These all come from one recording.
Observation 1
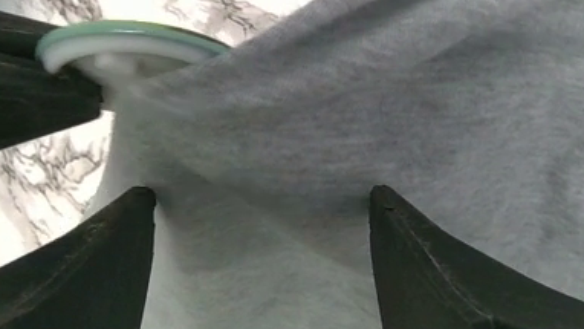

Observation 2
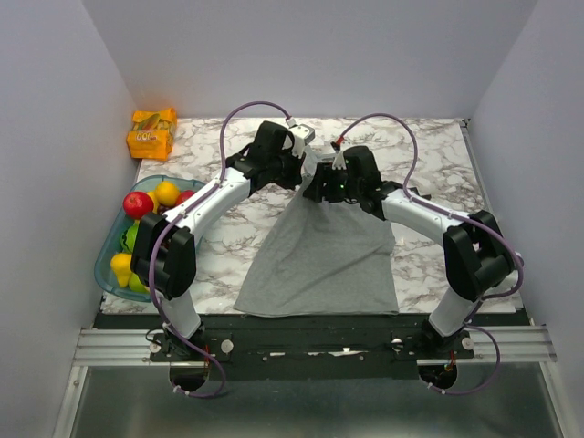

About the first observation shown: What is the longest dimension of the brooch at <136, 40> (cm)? 3.5cm.
